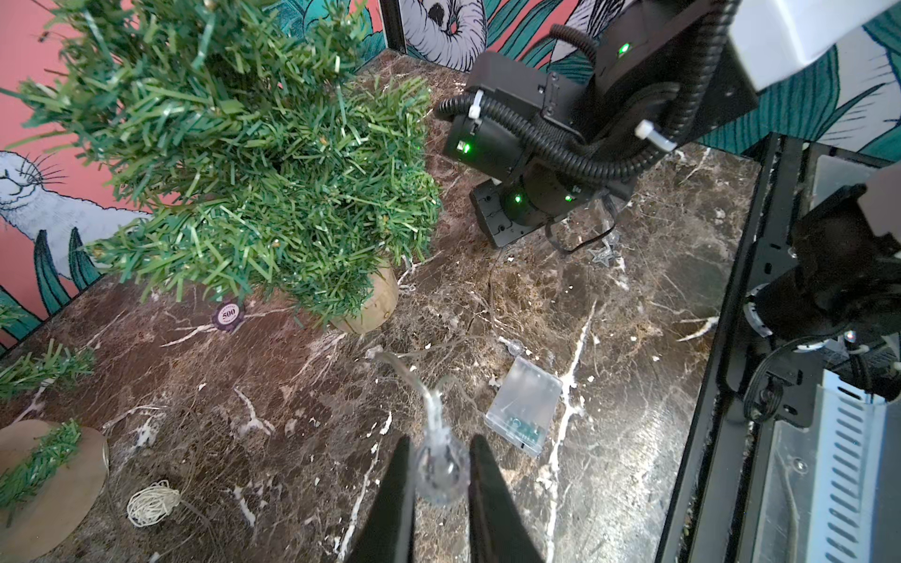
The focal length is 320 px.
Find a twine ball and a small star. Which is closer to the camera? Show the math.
Twine ball: pixel (152, 501), depth ≈ 28.4 cm
Small star: pixel (601, 253), depth ≈ 40.0 cm
Compare the depths: 28.4 < 40.0
Closer: twine ball
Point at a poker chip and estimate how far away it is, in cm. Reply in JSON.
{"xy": [228, 315], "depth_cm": 39.9}
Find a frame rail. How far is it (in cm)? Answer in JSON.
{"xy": [722, 342], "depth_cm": 33.4}
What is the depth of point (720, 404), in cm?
30.7
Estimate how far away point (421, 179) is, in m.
0.20
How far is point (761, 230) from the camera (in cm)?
39.8
